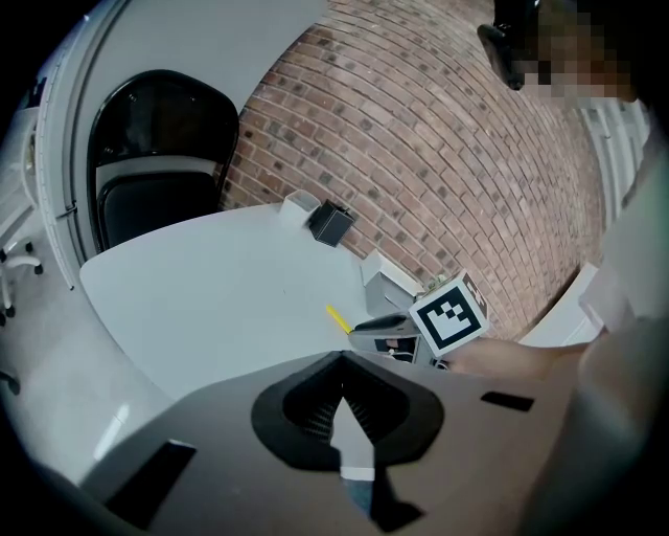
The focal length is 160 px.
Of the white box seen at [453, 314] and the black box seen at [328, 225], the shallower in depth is the white box.
